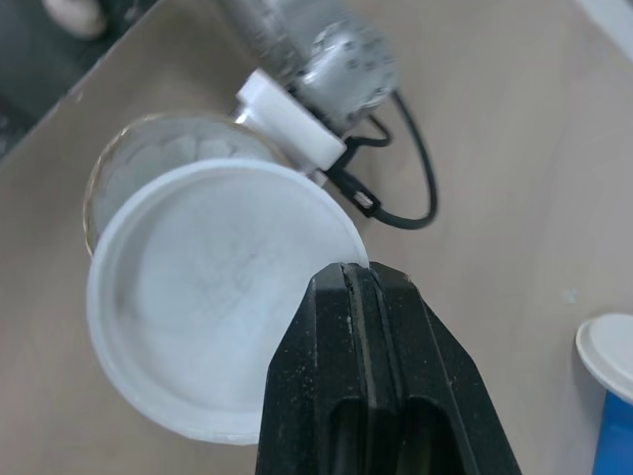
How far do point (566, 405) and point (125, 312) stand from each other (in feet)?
1.37

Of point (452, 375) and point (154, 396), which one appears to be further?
point (154, 396)

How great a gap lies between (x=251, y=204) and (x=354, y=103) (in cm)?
14.5

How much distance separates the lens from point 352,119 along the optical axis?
228mm

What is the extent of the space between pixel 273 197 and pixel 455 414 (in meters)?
0.07

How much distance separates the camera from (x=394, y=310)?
6.9cm

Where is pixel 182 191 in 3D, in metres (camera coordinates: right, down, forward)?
(-0.031, -0.011, 0.094)

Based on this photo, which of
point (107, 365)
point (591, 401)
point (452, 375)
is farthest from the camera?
point (591, 401)

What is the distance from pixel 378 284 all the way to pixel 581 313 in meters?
0.43

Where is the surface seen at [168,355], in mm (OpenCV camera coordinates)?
(-36, 29, 97)

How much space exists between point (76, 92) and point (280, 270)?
8.52 inches

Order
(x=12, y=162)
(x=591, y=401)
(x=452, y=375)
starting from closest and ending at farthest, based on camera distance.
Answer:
1. (x=452, y=375)
2. (x=12, y=162)
3. (x=591, y=401)

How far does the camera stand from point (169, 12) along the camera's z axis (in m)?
0.28

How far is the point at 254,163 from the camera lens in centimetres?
9.7

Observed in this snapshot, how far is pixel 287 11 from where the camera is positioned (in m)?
0.22

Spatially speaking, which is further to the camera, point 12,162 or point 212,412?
point 12,162

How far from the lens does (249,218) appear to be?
10.4 centimetres

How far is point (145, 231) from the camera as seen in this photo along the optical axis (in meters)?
0.09

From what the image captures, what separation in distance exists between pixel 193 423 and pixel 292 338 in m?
0.04

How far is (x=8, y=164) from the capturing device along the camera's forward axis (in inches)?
8.70

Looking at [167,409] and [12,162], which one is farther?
[12,162]

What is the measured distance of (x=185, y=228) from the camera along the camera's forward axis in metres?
0.10

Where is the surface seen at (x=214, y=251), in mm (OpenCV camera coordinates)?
(-27, 4, 104)
